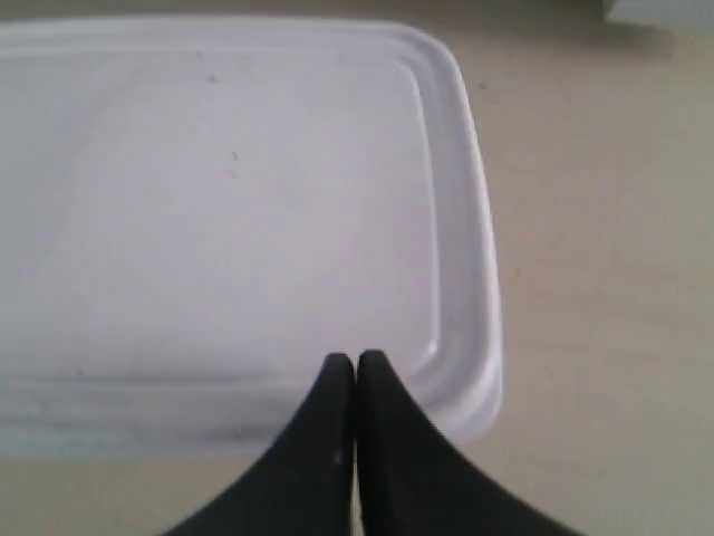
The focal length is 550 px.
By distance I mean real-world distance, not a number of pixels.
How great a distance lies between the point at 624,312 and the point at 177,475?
0.173 meters

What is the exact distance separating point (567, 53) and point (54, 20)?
256 mm

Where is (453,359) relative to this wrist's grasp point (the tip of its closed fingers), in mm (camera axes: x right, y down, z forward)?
(37, 10, 83)

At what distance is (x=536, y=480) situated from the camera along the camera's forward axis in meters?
0.185

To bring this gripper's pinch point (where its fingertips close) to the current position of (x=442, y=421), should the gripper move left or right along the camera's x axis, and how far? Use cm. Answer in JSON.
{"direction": "right", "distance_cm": 3.1}

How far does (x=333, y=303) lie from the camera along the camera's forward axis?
0.696 ft

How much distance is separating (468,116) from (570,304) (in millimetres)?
96

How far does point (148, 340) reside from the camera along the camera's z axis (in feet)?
0.669

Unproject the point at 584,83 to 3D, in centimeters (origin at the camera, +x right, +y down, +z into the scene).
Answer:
(11.2, -7.9, 27.1)

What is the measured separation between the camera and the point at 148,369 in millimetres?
199

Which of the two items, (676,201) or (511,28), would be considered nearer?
(676,201)

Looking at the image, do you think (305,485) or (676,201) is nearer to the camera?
(305,485)

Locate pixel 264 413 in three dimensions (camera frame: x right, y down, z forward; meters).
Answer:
(-0.031, 0.059, 0.192)

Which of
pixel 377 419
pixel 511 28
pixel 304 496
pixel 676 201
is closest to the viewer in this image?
pixel 304 496

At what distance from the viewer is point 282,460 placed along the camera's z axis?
75 mm

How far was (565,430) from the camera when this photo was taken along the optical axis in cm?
19.3

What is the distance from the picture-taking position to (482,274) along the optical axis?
218mm

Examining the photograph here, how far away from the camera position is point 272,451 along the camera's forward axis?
0.078 meters

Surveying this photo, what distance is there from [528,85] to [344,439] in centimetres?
23.0

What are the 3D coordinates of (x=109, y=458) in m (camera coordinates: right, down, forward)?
(-0.081, 0.071, 0.185)

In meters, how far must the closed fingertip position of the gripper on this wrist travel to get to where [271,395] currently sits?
0.083

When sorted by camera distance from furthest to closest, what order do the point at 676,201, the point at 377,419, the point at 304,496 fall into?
the point at 676,201 > the point at 377,419 > the point at 304,496

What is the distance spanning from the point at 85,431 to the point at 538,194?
198 mm

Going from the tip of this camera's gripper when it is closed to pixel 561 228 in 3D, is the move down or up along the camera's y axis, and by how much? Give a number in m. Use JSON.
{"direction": "up", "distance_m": 0.039}

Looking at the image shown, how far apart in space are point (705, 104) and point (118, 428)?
0.954 ft

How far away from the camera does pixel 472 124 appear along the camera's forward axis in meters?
0.251

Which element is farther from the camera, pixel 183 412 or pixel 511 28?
pixel 511 28
